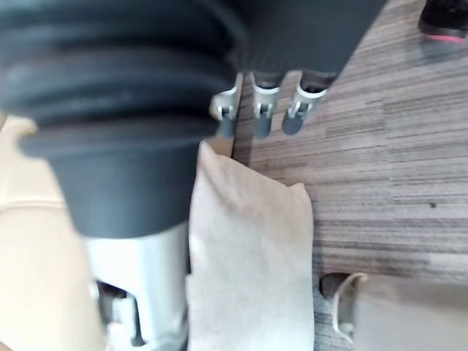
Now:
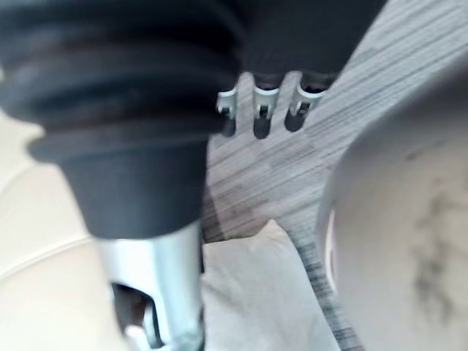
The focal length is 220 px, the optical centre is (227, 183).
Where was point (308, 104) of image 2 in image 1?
on the gripper
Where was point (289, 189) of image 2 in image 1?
[333, 159]
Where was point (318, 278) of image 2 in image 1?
[323, 252]
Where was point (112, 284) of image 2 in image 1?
on the gripper
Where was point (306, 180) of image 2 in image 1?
[355, 156]
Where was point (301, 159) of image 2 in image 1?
[360, 133]
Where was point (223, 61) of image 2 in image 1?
on the gripper
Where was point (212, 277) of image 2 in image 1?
[214, 174]
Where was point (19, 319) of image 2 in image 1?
hidden
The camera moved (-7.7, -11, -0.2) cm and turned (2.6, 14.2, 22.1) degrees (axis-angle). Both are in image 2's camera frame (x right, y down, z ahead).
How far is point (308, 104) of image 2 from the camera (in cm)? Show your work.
Same point in image 1: it moves with the camera, so can't triangulate
Depth ≈ 14.1 cm
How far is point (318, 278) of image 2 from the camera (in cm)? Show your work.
Same point in image 1: (323, 252)
Lens distortion: small
With the camera's turn undone = (323, 252) rotated by (-2.6, -14.2, -22.1) degrees = (284, 228)
Parallax in y = 228 - 278 = -50 px
Pixels from centre = 228 - 183 = 45 px
Depth = (focal length · move down - pixels from centre · move ahead) / parallax = (220 · (-11) - 45 · (-0.2)) / (-50) = (-2420 - (-9)) / (-50) = -2411 / (-50) = 48.2 cm
